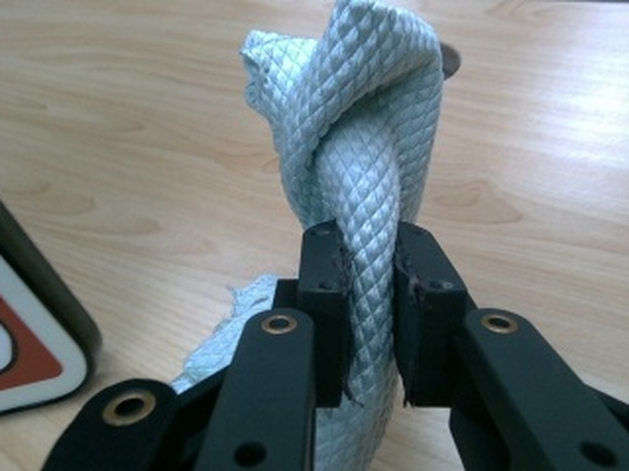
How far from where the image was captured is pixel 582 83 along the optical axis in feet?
0.73

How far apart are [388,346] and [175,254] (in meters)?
0.15

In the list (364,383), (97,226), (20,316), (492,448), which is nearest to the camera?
(492,448)

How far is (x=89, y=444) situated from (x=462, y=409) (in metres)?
0.05

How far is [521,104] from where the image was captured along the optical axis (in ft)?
0.73

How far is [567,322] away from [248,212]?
0.15 metres

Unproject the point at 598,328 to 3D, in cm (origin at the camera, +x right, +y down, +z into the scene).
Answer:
(10.2, 3.4, 15.0)

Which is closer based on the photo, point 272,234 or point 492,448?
point 492,448

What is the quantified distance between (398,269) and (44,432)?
6.50 inches

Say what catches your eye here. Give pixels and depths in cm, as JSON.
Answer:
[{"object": "pale blue cloth", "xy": [356, 128], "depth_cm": 8.4}]

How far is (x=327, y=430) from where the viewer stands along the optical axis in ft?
0.29

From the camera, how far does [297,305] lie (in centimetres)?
7.4

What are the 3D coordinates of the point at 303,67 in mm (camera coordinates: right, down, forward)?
(-2, -33, 83)

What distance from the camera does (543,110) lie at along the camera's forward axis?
21.6cm

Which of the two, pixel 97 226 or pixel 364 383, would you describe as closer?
pixel 364 383

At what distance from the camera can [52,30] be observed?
40.3 cm

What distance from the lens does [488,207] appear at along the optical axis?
18.8cm

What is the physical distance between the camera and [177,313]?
189 millimetres
